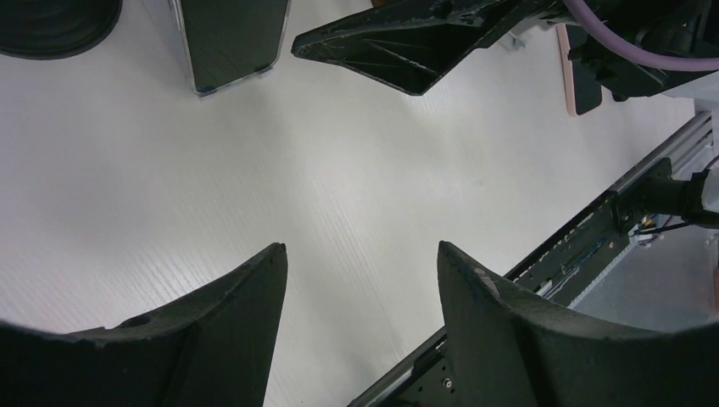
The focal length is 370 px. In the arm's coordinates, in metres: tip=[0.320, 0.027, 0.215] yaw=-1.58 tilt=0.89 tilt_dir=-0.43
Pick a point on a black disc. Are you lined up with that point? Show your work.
Black disc: at (51, 29)
Spot straight below the gripper: (259, 206)
Error right in the picture: about -0.136 m
Error up in the picture: about 0.127 m
Picture right, in the arm's axes = (cos(yaw), sin(yaw)) = (cos(-1.58), sin(-1.58)) = (-0.009, -1.000)
Picture up, in the arm's axes = (-sin(yaw), cos(yaw)) = (1.000, -0.009)
Move = error right * picture right + error up * picture up = -0.136 * (-0.009, -1.000) + 0.127 * (1.000, -0.009) = (0.128, 0.135) m
New position = tip + move = (0.320, 0.027) + (0.128, 0.135) = (0.448, 0.162) m
Distance to move = sqrt(0.128^2 + 0.135^2) = 0.186 m
Lined up (within 0.02 m)? 0.186 >= 0.02, so no
